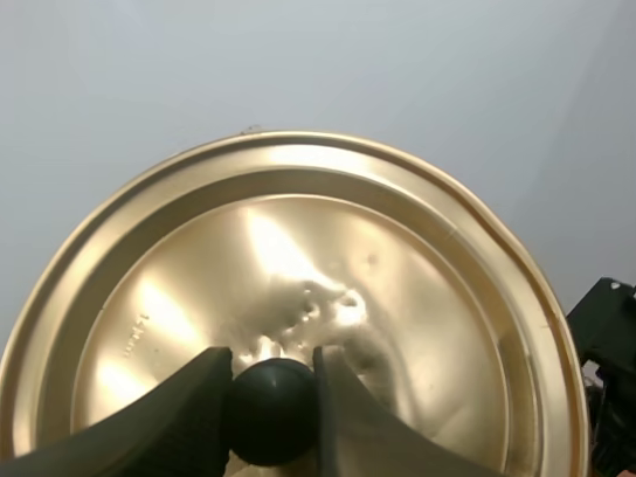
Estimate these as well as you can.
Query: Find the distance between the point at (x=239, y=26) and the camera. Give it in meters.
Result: 0.405 meters
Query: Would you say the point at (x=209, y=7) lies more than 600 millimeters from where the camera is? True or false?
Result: false
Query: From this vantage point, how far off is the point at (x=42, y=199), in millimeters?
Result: 373 millimeters
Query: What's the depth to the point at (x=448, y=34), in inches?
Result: 18.6 inches
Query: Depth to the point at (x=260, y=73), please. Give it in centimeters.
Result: 41.6 centimeters
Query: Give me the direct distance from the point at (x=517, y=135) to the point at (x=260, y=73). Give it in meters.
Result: 0.299 meters
